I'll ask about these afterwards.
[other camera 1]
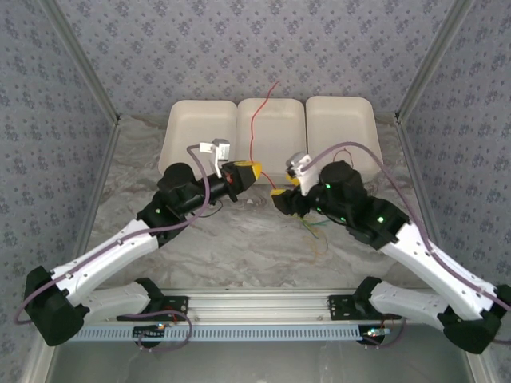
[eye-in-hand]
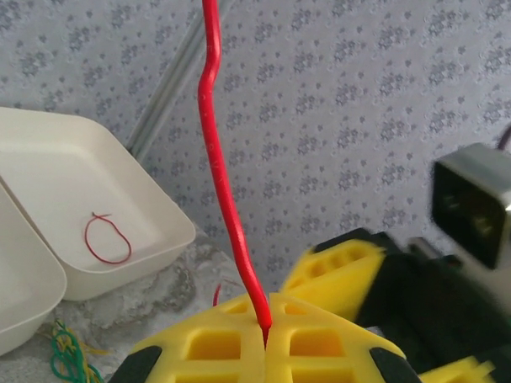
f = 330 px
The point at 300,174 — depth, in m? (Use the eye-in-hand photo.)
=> About 0.725 meters from the camera.
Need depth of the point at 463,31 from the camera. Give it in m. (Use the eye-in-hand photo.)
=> 0.572 meters, roughly.
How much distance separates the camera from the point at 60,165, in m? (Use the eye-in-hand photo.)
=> Approximately 0.638 meters.
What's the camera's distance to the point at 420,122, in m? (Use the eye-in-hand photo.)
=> It's roughly 0.617 meters from the lens.
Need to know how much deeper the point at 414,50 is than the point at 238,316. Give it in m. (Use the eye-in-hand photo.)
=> My estimate is 0.530 meters.
